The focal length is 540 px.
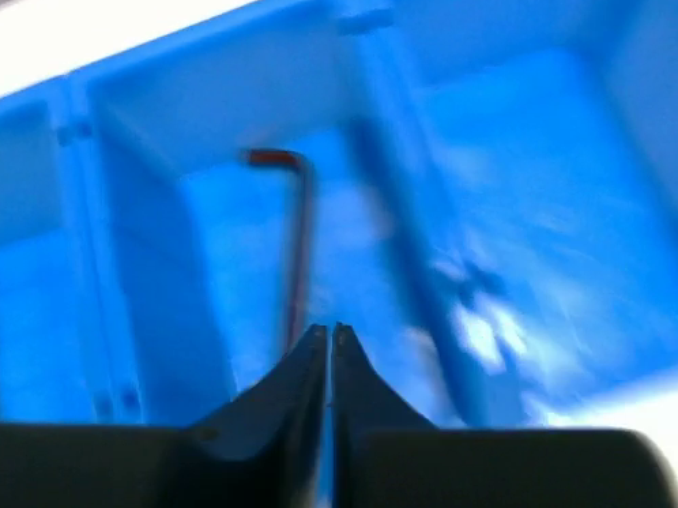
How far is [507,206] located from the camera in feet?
1.088

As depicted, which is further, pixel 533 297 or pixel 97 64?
pixel 533 297

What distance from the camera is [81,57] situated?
42.5cm

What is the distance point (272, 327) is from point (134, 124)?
14.3 cm

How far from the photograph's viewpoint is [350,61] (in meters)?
0.255

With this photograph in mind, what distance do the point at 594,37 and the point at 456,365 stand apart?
223 mm

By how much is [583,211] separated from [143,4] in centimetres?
36.6

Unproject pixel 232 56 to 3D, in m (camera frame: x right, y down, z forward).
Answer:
(-0.056, -0.104, 0.287)

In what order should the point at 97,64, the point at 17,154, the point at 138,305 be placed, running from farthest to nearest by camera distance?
1. the point at 17,154
2. the point at 97,64
3. the point at 138,305

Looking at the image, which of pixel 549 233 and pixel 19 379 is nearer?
pixel 549 233

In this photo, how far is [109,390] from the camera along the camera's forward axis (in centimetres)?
22.0

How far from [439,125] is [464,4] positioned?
7.6cm

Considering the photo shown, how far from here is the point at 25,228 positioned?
366mm

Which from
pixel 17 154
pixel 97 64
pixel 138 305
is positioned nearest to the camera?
pixel 138 305

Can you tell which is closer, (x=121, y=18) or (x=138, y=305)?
(x=138, y=305)

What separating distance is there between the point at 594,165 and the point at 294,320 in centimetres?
21.0

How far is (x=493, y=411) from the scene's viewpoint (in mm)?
220

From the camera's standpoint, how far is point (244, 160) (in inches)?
14.49

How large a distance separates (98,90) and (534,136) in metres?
0.258

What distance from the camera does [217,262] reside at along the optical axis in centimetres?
34.9

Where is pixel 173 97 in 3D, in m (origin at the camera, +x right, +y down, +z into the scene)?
(-0.092, -0.086, 0.301)

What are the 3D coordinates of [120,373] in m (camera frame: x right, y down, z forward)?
(-0.091, 0.050, 0.222)

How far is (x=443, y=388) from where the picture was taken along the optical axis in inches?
11.90
